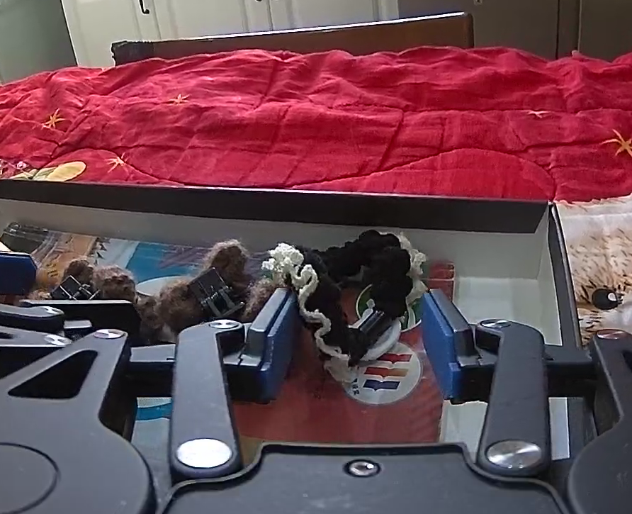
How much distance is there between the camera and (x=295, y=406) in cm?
18.5

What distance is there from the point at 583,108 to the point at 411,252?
221mm

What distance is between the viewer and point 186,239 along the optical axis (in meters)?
0.257

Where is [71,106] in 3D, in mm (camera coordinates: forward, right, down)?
(455, -237, -135)

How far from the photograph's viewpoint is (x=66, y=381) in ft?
0.264

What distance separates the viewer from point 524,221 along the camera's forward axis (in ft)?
0.670

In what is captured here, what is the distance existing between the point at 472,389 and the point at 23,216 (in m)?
0.289

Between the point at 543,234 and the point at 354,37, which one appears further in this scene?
the point at 354,37

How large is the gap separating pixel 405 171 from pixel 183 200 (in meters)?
0.131

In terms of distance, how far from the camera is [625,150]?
0.280 m

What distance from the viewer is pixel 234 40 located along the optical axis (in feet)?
2.023

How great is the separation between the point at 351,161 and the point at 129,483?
0.284 m

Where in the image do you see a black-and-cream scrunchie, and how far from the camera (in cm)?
(358, 293), 19.8 cm

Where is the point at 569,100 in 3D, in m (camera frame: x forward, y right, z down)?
(0.345, 0.186, -0.111)

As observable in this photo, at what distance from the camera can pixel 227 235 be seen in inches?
9.78

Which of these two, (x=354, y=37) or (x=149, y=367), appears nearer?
(x=149, y=367)

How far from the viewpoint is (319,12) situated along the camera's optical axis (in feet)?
5.125

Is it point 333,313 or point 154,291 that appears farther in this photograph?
point 154,291
